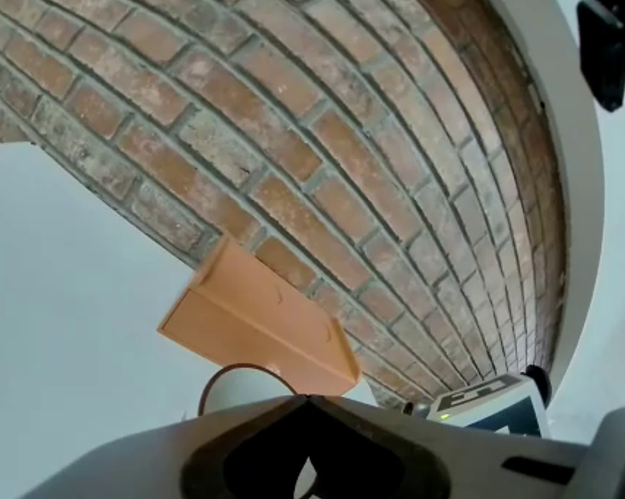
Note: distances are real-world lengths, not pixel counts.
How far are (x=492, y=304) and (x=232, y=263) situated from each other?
59.4 cm

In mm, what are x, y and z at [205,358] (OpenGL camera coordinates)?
(-108, -107, -188)

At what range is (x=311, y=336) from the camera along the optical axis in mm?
262

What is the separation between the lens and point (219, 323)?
0.179 m

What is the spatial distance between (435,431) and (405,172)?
32.2 centimetres

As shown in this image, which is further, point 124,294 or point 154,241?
point 154,241

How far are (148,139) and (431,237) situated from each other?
43.7 cm

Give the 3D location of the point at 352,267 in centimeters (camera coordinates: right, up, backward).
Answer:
(6.3, -2.8, -34.5)

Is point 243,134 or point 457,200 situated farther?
point 457,200

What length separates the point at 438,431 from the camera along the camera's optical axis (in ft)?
0.177

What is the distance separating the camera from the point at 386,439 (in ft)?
0.173

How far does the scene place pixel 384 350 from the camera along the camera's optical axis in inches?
16.90

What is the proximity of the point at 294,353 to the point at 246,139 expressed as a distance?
0.256 m

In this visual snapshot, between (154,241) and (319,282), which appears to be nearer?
(154,241)

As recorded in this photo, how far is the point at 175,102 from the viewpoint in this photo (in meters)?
0.223

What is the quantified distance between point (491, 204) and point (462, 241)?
94mm

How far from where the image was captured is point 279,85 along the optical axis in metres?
0.243

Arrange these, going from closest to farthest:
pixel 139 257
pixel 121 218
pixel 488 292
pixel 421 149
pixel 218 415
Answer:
pixel 218 415 < pixel 139 257 < pixel 121 218 < pixel 421 149 < pixel 488 292

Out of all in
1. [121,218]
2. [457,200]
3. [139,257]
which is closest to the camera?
[139,257]

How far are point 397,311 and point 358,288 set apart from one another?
108mm

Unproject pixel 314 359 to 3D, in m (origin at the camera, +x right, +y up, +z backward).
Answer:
(0.003, -0.121, -0.222)

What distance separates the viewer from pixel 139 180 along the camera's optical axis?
240mm

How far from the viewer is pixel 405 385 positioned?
0.500 m
